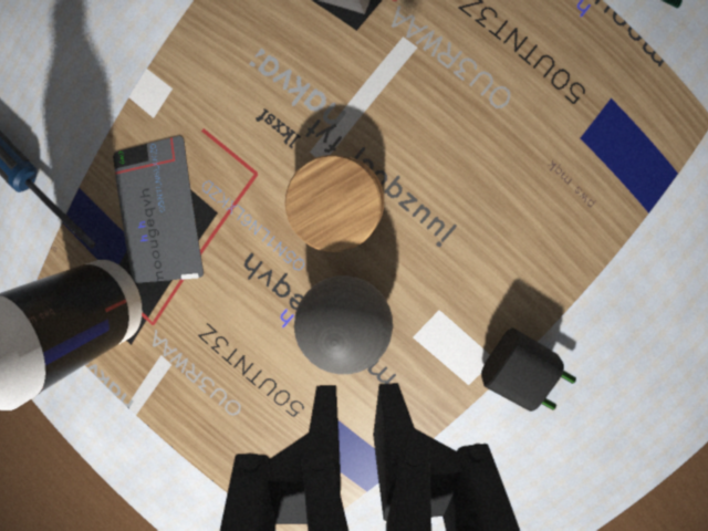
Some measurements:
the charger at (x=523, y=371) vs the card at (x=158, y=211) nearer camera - the charger
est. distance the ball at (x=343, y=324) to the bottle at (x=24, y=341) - 15.3 centimetres
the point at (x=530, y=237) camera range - 23.0 centimetres
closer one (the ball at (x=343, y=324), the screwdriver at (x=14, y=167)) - the ball
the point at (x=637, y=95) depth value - 20.4 centimetres
